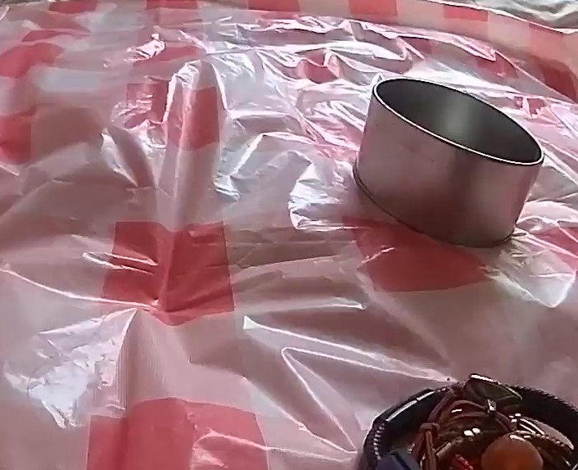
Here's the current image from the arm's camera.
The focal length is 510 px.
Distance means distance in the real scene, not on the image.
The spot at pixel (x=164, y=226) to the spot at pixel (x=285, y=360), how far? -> Around 9.0 cm
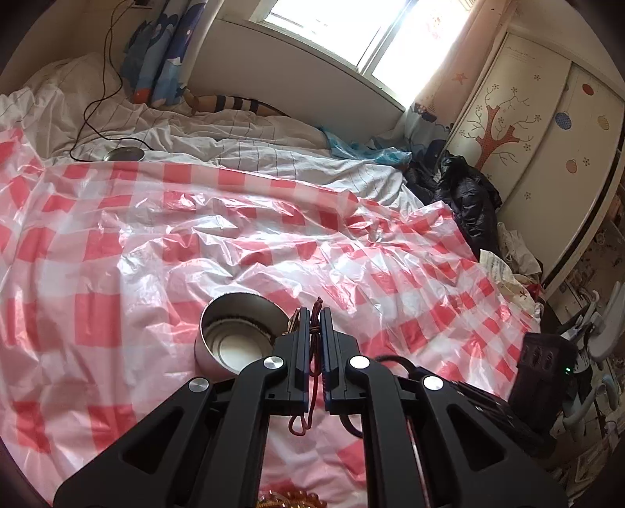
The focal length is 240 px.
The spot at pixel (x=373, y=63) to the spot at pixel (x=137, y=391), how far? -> Around 153.1 cm
